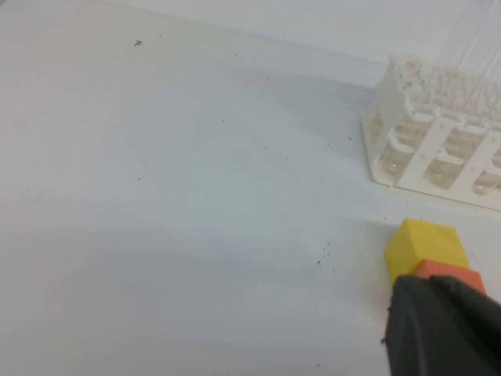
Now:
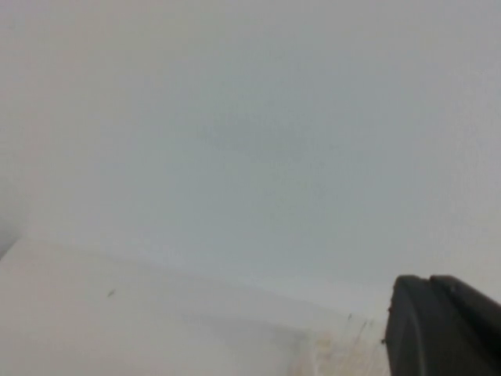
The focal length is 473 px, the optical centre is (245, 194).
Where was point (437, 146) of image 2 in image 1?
out of view
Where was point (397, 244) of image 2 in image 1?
out of view
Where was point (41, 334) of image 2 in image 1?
[47, 66]
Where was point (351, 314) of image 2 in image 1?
[418, 52]
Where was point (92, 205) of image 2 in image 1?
out of view
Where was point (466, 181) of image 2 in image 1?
out of view
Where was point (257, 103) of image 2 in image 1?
out of view
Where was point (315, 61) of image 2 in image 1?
out of view
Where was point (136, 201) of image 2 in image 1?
out of view
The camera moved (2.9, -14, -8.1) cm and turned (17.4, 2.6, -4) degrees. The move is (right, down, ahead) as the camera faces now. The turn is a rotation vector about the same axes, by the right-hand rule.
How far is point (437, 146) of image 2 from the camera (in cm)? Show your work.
Match in image 1: out of view, so can't triangulate
Depth ≈ 52.7 cm
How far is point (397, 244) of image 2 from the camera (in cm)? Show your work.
Match in image 1: out of view, so can't triangulate
Depth ≈ 58.9 cm
